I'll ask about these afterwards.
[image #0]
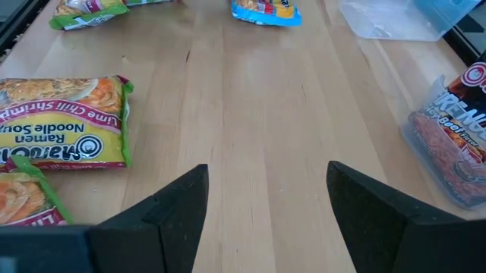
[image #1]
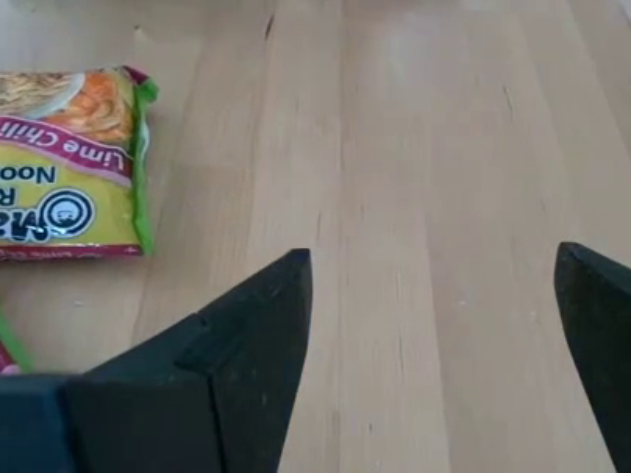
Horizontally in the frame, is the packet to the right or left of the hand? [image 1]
left
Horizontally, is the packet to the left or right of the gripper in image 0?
left
